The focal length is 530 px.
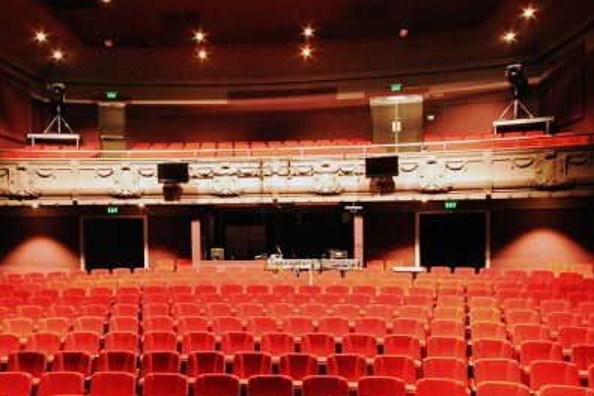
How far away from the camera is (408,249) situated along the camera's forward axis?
14233 mm

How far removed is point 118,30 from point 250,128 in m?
5.47

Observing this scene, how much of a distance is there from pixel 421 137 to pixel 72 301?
10.5 metres

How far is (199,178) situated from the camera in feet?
41.4

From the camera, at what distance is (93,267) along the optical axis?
14.1 meters

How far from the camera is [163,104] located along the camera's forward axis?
55.0 ft

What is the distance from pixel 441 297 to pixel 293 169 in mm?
5168

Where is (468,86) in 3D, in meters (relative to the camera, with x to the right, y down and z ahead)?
(4.84, -3.14, 15.92)

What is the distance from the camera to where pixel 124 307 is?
25.0ft

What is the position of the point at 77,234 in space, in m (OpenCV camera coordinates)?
(-5.98, 0.97, 13.86)

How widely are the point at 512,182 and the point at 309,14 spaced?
6.40 m

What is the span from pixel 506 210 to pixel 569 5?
4.68 metres

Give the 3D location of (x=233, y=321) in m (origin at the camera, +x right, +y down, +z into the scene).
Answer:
(-0.84, 1.64, 6.88)

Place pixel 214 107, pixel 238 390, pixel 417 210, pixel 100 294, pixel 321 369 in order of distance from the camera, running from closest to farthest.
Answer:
pixel 238 390 → pixel 321 369 → pixel 100 294 → pixel 417 210 → pixel 214 107

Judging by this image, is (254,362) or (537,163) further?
(537,163)

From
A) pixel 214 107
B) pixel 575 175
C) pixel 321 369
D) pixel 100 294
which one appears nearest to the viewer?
pixel 321 369

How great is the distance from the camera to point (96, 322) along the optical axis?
22.3ft

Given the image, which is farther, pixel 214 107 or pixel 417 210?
pixel 214 107

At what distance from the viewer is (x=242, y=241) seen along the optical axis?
1591 cm

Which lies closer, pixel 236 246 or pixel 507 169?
pixel 507 169

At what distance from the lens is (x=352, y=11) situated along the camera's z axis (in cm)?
1386

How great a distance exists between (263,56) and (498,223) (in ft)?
27.2

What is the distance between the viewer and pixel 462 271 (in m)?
12.4
